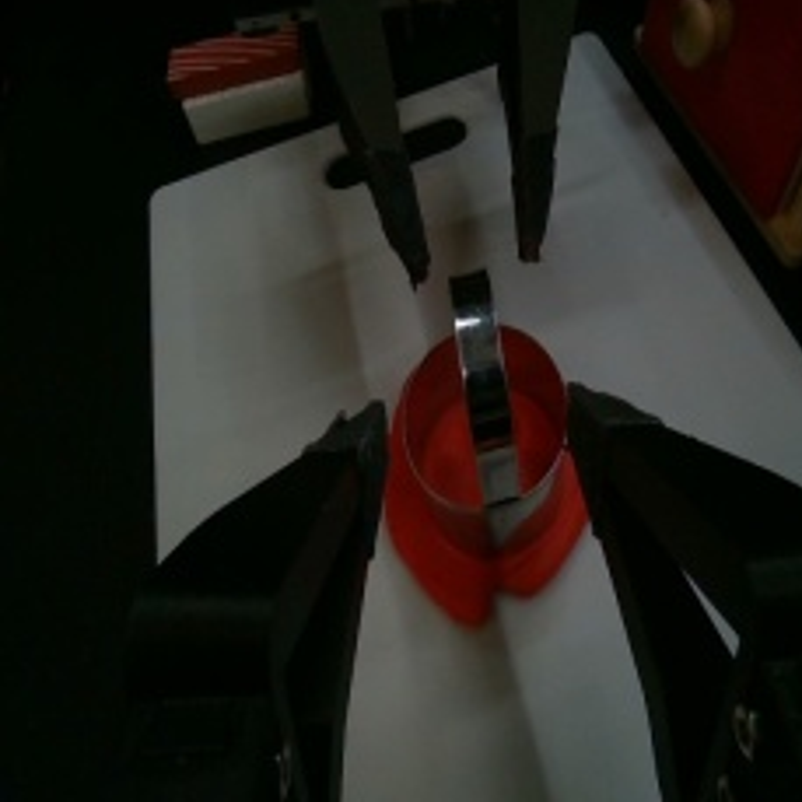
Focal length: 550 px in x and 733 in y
What is the longest measurement of the small red-and-white toy at (x=239, y=64)?
Answer:
About 6.9 centimetres, I think.
distance camera the small red-and-white toy at (x=239, y=64)
Answer:
About 29.6 centimetres.
